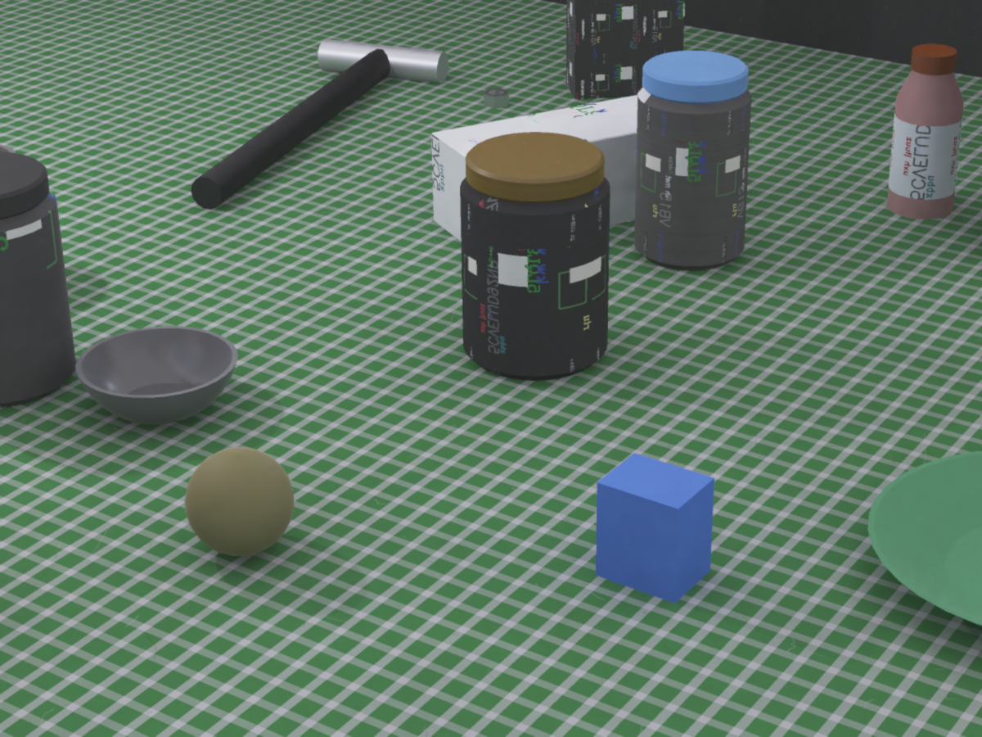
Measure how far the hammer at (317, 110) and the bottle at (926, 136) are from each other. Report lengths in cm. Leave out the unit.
48
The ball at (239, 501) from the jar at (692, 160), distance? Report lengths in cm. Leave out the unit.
44
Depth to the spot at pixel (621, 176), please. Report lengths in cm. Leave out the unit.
138
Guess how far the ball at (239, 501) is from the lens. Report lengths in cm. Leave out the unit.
98
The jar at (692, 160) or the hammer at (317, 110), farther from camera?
hammer
